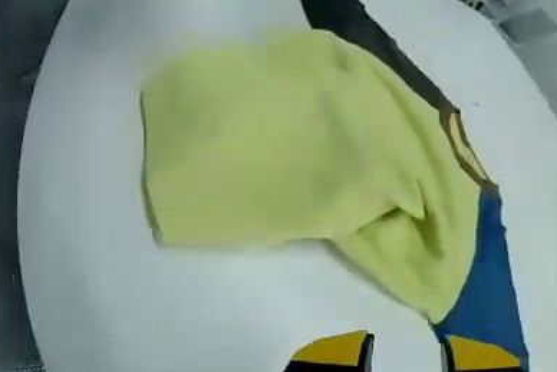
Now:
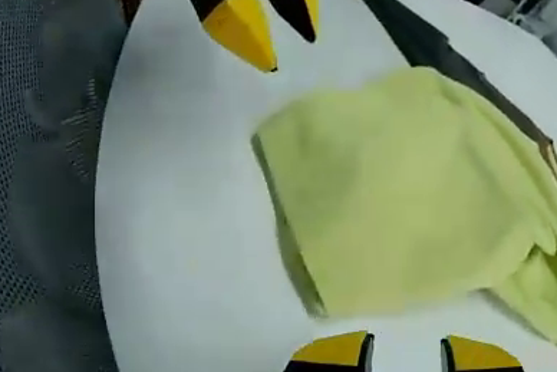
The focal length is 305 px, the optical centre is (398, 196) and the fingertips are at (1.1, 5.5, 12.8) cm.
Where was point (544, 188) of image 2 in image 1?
[433, 154]
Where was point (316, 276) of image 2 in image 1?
[158, 208]
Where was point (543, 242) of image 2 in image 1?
[404, 202]
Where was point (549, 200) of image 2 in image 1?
[435, 166]
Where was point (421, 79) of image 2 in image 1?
[314, 40]
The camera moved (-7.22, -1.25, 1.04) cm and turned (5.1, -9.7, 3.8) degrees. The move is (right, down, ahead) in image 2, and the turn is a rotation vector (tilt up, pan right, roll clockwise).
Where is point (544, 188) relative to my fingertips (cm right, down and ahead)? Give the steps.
In image 1: (433, 154)
Lens distortion: too large to triangulate
Depth: about 31.3 cm
Right of the camera: about 16.3 cm
Down from the camera: about -0.8 cm
Offset = (right, down, depth) - fingertips = (16.3, -0.8, 31.3) - (1.1, 5.5, 12.8) = (15.2, -6.3, 18.5) cm
Between the fingers? no
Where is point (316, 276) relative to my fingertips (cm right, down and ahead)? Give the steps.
In image 1: (158, 208)
Lens distortion: too large to triangulate
Depth: about 14.3 cm
Right of the camera: about -4.0 cm
Down from the camera: about 4.0 cm
Offset = (right, down, depth) - fingertips = (-4.0, 4.0, 14.3) - (1.1, 5.5, 12.8) = (-5.1, -1.5, 1.5) cm
Between the fingers? no
